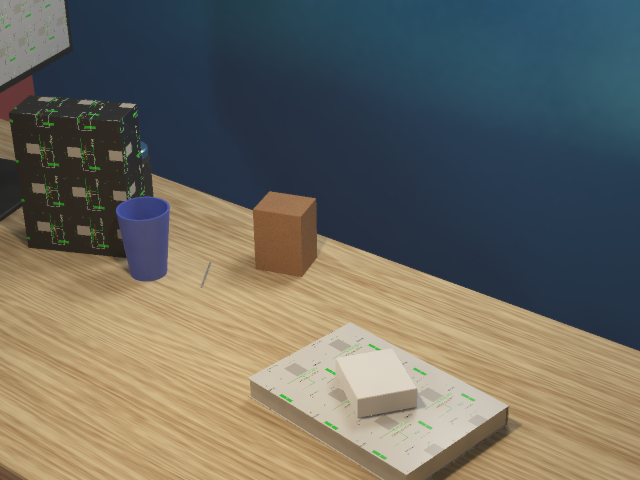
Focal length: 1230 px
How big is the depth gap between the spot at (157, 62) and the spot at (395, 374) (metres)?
around 0.98 m
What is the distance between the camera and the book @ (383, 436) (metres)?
around 1.32 m
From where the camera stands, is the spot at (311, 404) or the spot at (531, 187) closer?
the spot at (311, 404)
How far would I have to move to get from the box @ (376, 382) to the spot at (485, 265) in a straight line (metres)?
around 0.71 m
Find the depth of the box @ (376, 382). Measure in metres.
around 1.37 m
